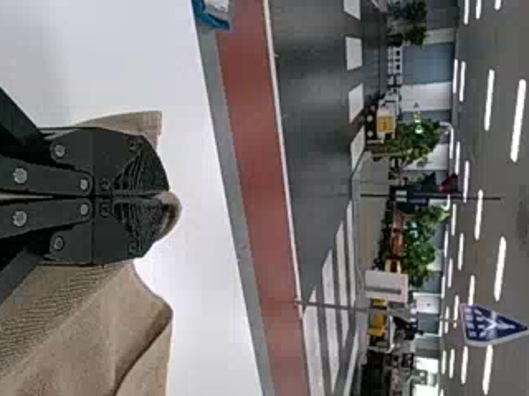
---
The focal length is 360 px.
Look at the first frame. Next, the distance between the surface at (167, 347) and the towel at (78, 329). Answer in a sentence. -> From the surface at (167, 347) to the towel at (78, 329) it is 0.13 meters.
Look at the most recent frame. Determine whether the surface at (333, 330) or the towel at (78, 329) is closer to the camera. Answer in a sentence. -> Measured from the camera, the closer of the surface at (333, 330) and the towel at (78, 329) is the towel at (78, 329).
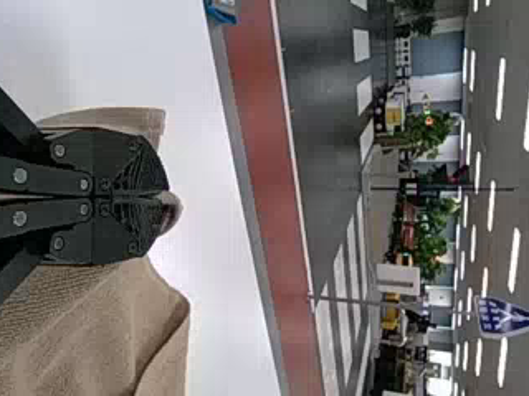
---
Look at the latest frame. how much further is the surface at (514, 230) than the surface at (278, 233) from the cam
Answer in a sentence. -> The extra depth of the surface at (514, 230) over the surface at (278, 233) is 3.14 meters.
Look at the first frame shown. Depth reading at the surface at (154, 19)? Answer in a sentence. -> The surface at (154, 19) lies at roughly 0.43 meters from the camera.
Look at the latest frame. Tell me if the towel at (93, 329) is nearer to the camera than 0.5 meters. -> Yep.
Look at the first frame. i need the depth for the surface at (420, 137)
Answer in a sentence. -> Measured from the camera, the surface at (420, 137) is 8.50 meters away.
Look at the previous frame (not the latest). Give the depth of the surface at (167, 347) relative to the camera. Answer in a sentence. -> Relative to the camera, the surface at (167, 347) sits at a depth of 0.42 meters.
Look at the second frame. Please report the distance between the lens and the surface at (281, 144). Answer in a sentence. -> Measured from the camera, the surface at (281, 144) is 2.97 meters away.
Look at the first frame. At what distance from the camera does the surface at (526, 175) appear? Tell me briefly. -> The surface at (526, 175) is at a depth of 4.93 meters.
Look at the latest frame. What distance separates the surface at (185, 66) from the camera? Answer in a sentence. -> In camera coordinates, the surface at (185, 66) has a depth of 0.46 meters.
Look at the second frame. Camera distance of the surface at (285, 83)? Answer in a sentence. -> The z-distance from the camera to the surface at (285, 83) is 3.03 meters.
